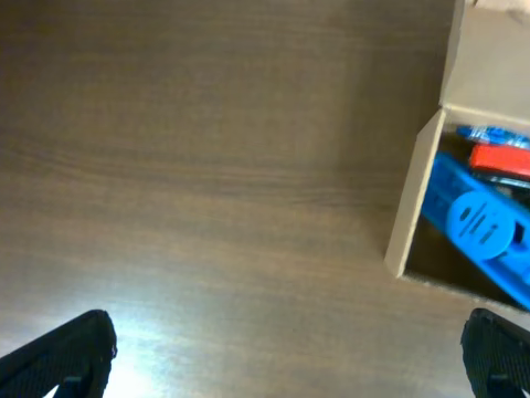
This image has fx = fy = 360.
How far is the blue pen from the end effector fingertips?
263 mm.

